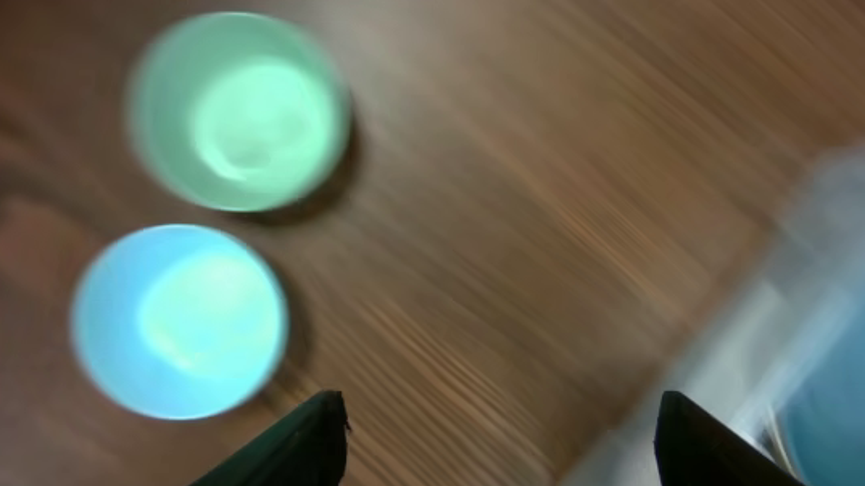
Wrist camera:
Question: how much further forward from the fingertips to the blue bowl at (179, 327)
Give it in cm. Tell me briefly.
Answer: 21.7 centimeters from the fingertips.

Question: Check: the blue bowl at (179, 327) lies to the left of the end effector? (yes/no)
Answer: Yes.

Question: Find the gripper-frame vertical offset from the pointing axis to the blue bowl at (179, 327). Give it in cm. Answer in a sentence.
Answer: Move the gripper 14.2 centimeters down.

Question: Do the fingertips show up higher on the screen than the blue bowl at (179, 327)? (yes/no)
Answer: No.

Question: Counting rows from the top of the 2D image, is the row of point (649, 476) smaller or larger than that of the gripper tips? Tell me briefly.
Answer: The row number is larger for point (649, 476).

